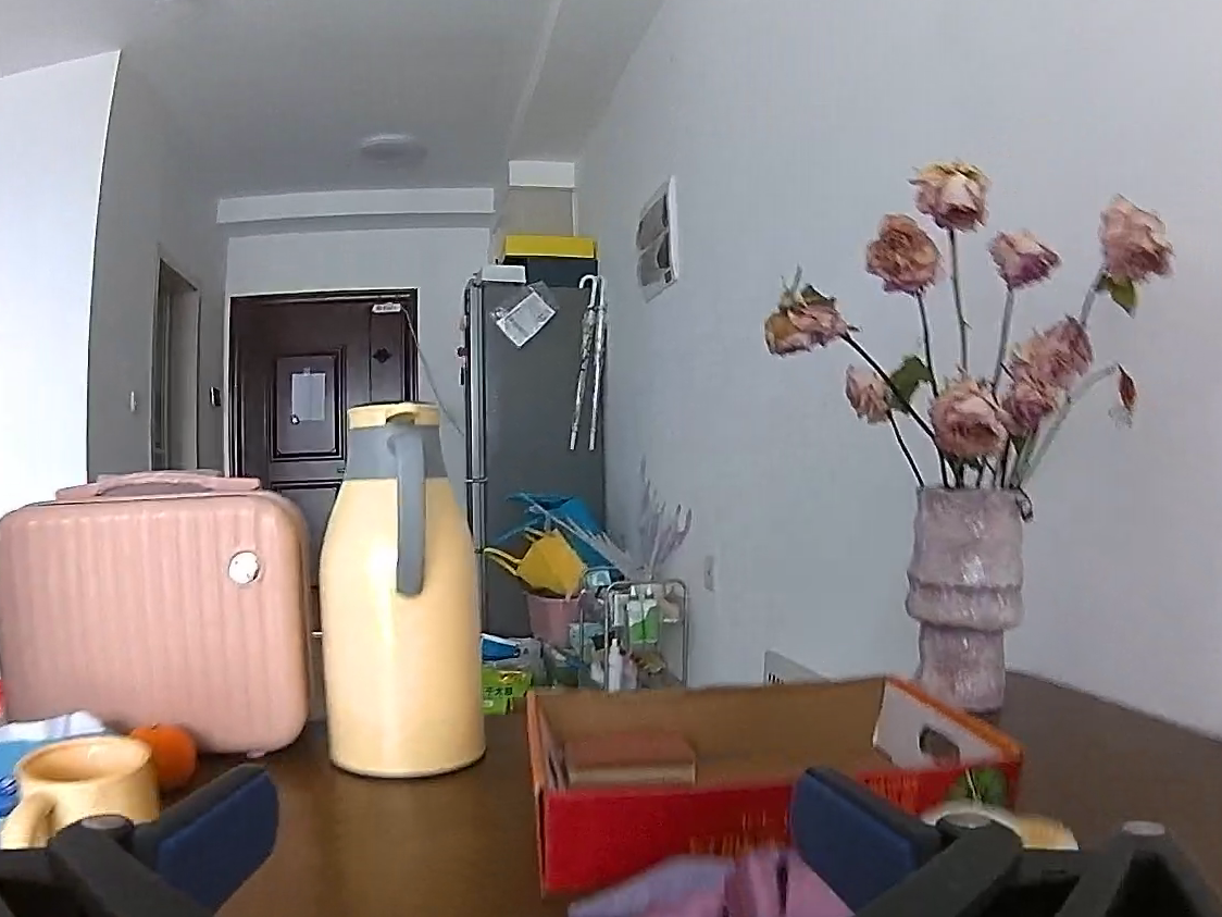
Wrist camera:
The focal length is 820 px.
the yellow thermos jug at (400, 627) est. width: 132 millimeters
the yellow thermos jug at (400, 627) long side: 310 millimeters
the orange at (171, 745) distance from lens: 612 millimeters
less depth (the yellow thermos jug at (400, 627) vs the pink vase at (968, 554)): the yellow thermos jug
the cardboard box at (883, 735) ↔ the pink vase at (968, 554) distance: 234 millimeters
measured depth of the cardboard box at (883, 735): 671 millimeters
